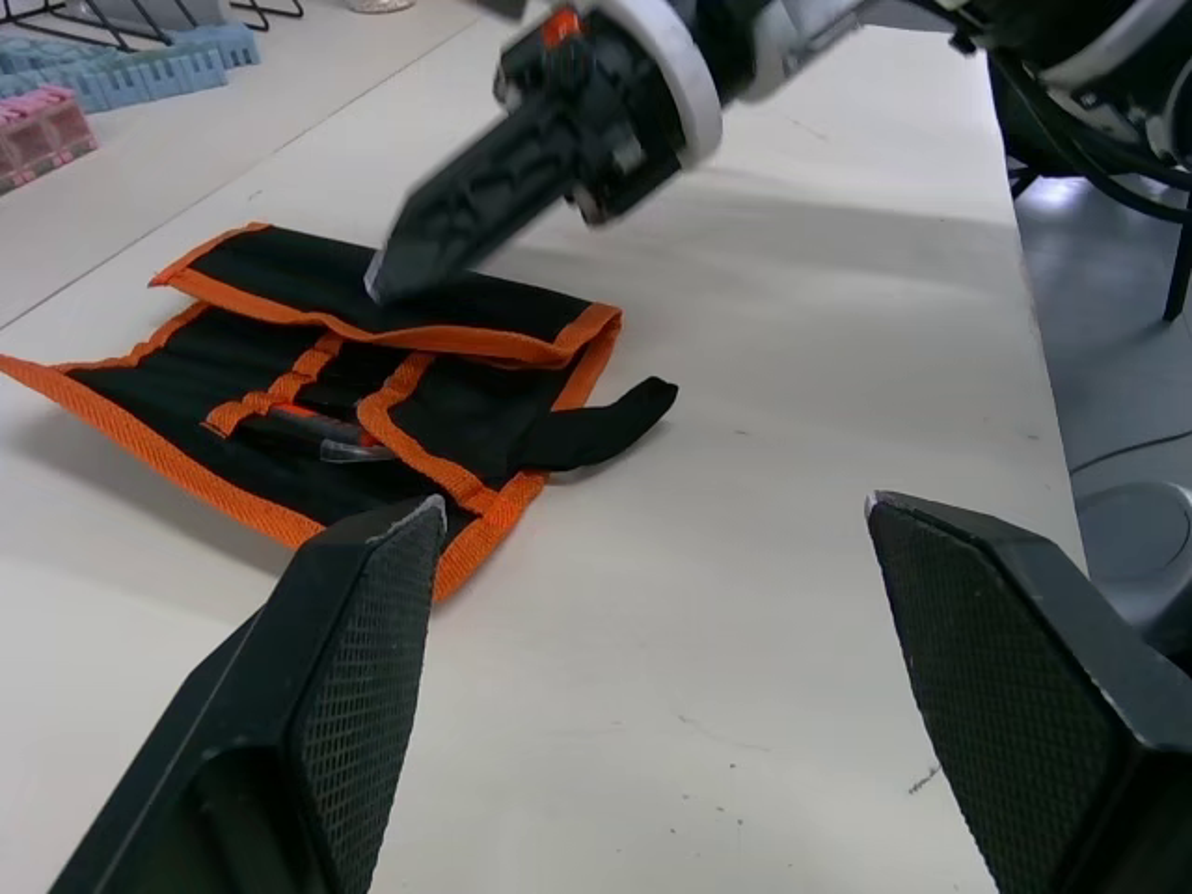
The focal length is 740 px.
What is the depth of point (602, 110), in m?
0.21
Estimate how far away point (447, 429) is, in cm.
22.7
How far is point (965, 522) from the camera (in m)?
0.08
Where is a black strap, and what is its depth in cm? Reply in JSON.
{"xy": [572, 438], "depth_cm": 22.2}
